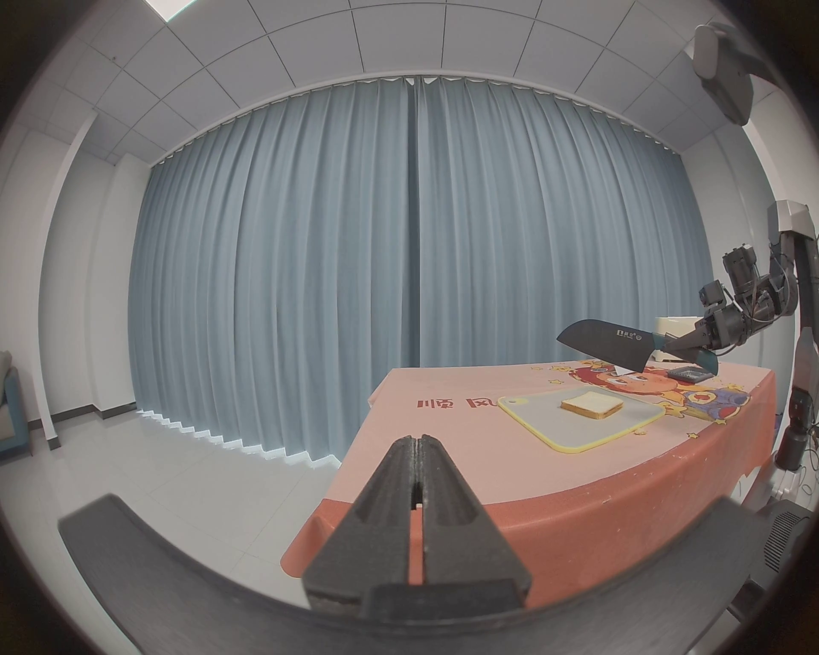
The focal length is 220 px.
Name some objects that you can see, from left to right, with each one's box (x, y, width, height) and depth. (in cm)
1. grey cutting board: [498, 386, 167, 67], 23.8 cm
2. bread slice: [561, 391, 63, 28], 28.2 cm

